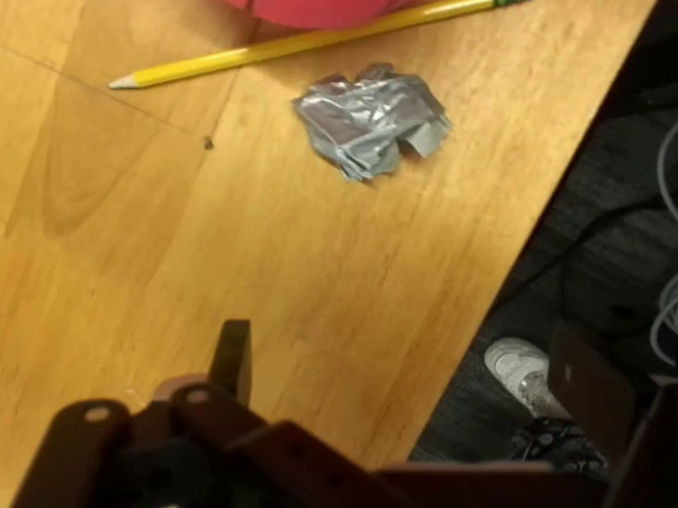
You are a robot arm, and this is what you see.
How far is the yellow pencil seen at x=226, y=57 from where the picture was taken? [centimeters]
24 centimeters
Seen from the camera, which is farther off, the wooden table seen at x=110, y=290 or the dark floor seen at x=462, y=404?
the dark floor
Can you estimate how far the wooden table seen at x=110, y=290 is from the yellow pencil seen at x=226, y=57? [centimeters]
12 centimeters
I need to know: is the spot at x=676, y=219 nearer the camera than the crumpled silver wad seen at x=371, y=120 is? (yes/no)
no
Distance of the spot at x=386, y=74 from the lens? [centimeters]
23 centimeters
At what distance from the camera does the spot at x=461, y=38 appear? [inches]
9 inches
